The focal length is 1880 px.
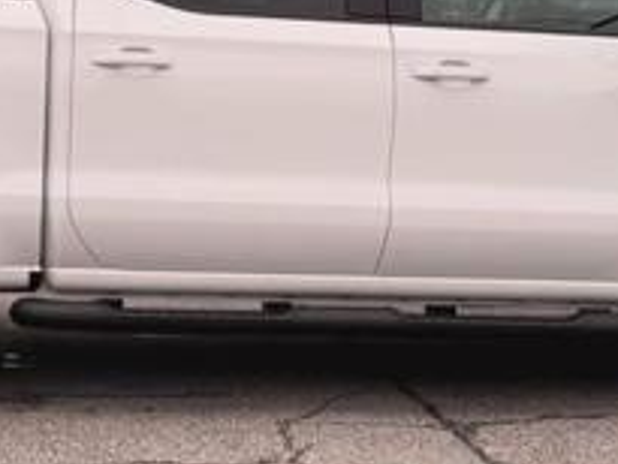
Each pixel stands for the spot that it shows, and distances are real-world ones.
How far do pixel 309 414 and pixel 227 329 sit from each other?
474mm

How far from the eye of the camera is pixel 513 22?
660cm

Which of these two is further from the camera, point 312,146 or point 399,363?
point 399,363

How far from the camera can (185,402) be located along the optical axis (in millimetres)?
6849

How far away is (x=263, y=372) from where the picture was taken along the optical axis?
743 cm

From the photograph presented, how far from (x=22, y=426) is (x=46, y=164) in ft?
2.96

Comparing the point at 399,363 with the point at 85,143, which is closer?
the point at 85,143

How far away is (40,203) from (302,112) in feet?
3.09

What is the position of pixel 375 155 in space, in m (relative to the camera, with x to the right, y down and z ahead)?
(0.23, -0.26, 6.45)

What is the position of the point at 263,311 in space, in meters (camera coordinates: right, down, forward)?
(-0.16, 0.28, 6.53)

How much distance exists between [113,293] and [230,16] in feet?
3.43

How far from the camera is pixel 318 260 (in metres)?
6.48

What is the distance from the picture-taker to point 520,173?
6.55 metres

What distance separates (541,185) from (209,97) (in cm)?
120

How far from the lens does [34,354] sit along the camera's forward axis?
761 cm

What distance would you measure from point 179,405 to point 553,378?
1.61 metres

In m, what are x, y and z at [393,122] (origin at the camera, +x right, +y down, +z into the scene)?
(0.29, -0.38, 6.44)

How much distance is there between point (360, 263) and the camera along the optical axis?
21.3ft

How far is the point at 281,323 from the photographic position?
6.53 m

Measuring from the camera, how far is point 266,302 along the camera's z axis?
6550 mm
